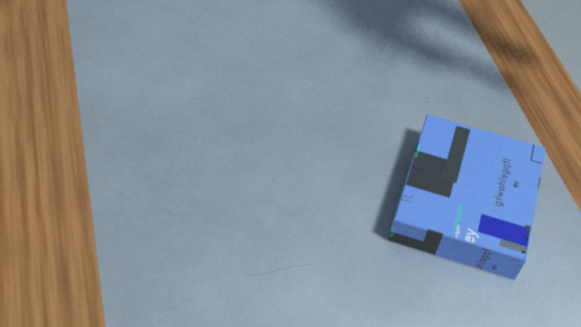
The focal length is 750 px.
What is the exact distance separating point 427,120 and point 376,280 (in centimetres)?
11.6

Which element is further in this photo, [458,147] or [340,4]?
[340,4]

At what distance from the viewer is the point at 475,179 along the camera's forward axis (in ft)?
1.522

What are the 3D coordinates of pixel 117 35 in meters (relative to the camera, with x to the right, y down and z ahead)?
(-0.129, -0.096, 0.562)

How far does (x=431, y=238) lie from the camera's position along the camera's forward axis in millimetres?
445

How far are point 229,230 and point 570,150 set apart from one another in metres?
0.243

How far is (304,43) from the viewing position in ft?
1.858

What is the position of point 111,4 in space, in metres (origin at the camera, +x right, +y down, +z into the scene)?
(-0.139, -0.123, 0.583)

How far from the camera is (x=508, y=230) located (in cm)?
44.2

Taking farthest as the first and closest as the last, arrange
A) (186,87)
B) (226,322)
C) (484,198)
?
(186,87), (484,198), (226,322)

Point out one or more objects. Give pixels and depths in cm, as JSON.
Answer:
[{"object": "box", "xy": [470, 197], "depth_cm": 45.6}]

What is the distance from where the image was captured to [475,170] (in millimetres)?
468

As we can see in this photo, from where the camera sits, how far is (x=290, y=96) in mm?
533

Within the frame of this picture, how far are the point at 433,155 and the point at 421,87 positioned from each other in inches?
3.36

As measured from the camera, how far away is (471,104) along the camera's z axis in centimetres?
53.6

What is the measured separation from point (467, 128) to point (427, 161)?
1.62 inches

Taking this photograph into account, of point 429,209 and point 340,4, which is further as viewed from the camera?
point 340,4

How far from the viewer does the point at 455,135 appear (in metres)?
0.485
